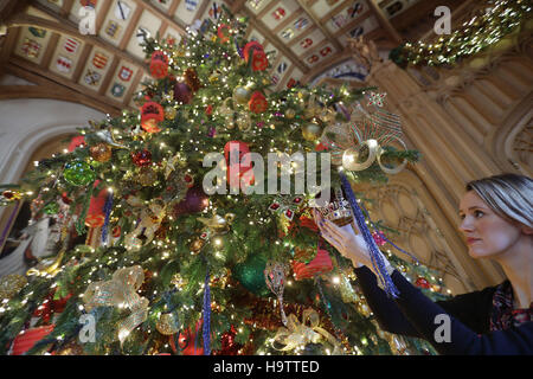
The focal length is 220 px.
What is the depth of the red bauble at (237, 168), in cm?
128.0
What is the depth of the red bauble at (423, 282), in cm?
148.4
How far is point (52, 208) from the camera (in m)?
1.468
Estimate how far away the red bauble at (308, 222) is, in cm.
130.2
